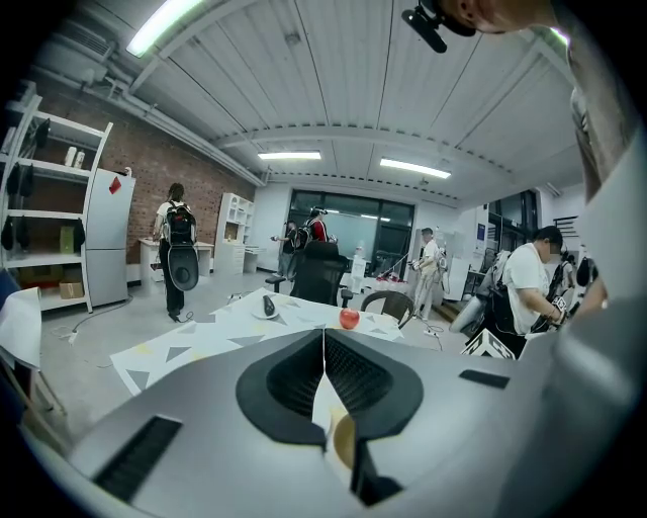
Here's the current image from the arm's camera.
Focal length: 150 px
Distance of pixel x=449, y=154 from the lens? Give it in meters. 1.655 m
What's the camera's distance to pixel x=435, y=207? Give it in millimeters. 3449 mm
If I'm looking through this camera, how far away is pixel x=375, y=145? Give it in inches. 88.1 in
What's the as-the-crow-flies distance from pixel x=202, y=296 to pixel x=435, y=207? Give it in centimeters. 539.5 cm
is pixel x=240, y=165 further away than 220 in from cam no
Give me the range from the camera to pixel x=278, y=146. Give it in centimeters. 264.3 cm
